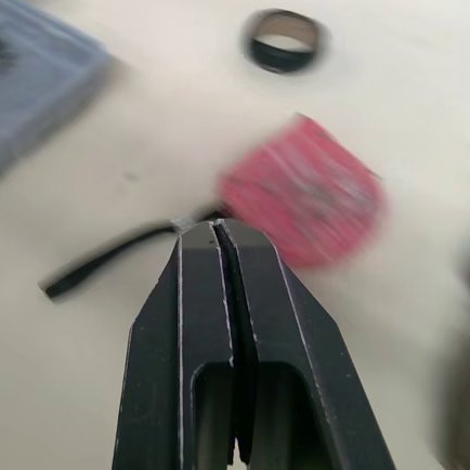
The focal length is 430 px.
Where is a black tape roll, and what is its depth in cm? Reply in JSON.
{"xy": [284, 23], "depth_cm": 25.9}
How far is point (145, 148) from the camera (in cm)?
20.2
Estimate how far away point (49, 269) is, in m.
0.165
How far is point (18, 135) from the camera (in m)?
0.192
